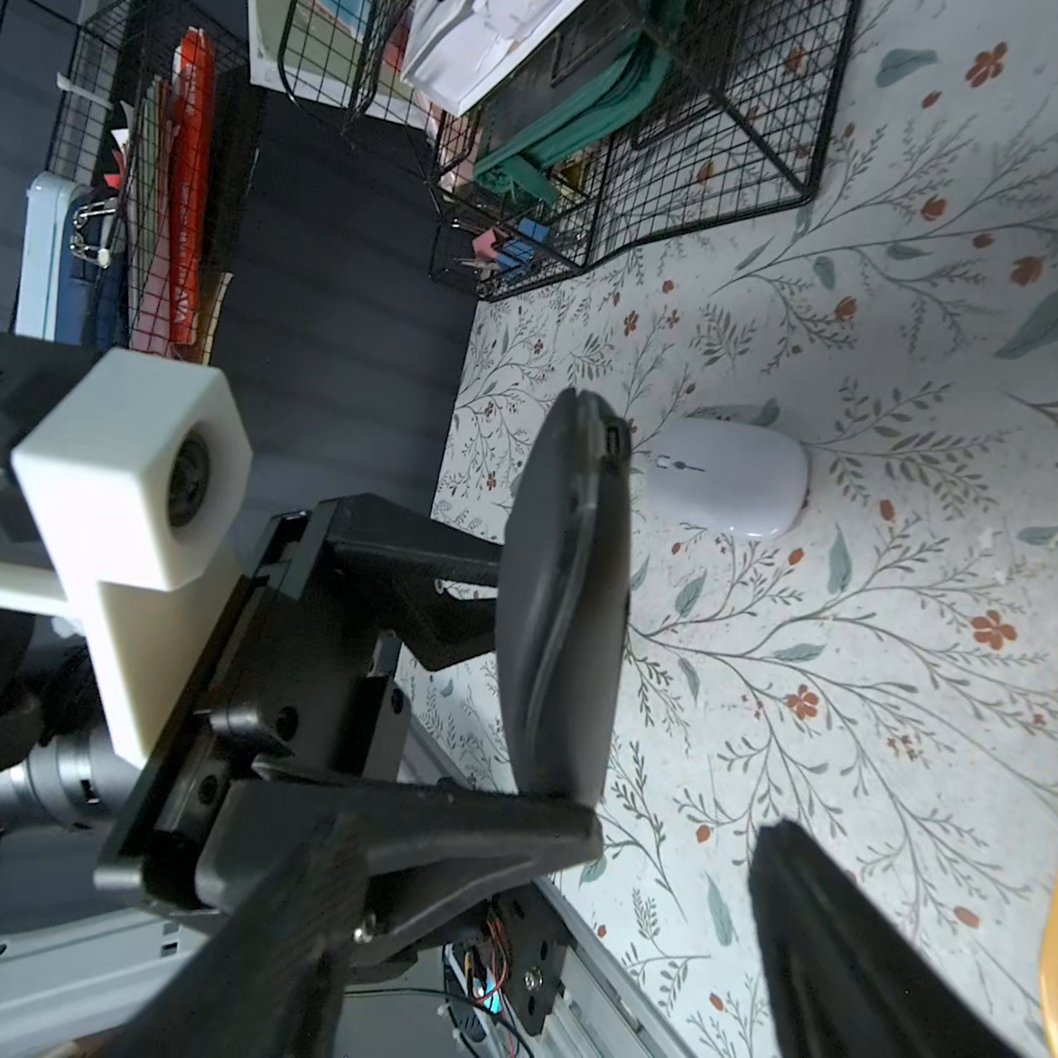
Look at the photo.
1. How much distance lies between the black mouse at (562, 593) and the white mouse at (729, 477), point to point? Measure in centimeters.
23.0 centimeters
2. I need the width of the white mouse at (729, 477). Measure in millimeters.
56 millimeters
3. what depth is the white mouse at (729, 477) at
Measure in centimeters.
32.4 centimeters
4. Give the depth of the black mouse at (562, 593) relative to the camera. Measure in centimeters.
11.4 centimeters
